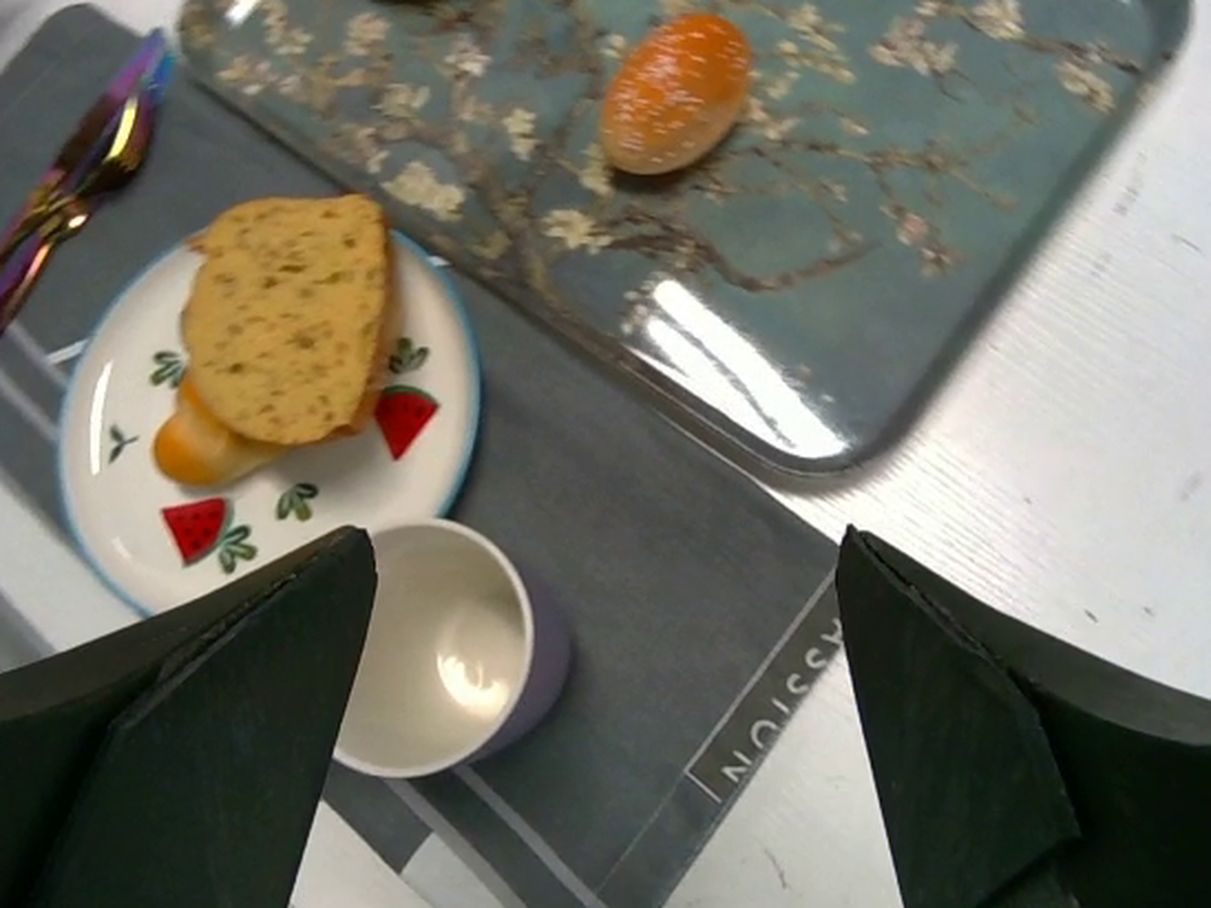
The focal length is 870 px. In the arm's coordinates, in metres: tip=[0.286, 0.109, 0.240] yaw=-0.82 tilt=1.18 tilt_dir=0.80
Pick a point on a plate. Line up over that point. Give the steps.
Plate: at (162, 540)
Going straight down, the gripper lands at: (690, 645)
Gap right in the image ~ -0.245 m
Gap up in the image ~ 0.047 m
Image right, in the arm's axes = (cos(yaw), sin(yaw)) = (cos(-0.82), sin(-0.82)) = (0.682, -0.731)
Image up, in the arm's axes = (-sin(yaw), cos(yaw)) = (0.731, 0.682)
Move = gap right * image right + gap up * image up = -0.245 * (0.682, -0.731) + 0.047 * (0.731, 0.682) = (-0.133, 0.211) m
Goal = tip + move = (0.286, 0.109) + (-0.133, 0.211) = (0.153, 0.320) m
Length of the move = sqrt((-0.133)**2 + 0.211**2) = 0.249 m
Lined up already (within 0.02 m)? 0.249 >= 0.02, so no
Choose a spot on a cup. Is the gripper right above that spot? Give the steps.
Cup: at (467, 661)
Going straight down, the gripper lands at: (690, 645)
Gap right in the image ~ -0.095 m
Gap up in the image ~ -0.007 m
Image right, in the arm's axes = (cos(yaw), sin(yaw)) = (cos(-0.82), sin(-0.82)) = (0.682, -0.731)
Image up, in the arm's axes = (-sin(yaw), cos(yaw)) = (0.731, 0.682)
Move = gap right * image right + gap up * image up = -0.095 * (0.682, -0.731) + (-0.007) * (0.731, 0.682) = (-0.070, 0.065) m
Goal = tip + move = (0.286, 0.109) + (-0.070, 0.065) = (0.216, 0.174) m
Length of the move = sqrt((-0.070)**2 + 0.065**2) = 0.096 m
Lined up (within 0.02 m)? 0.096 >= 0.02, so no
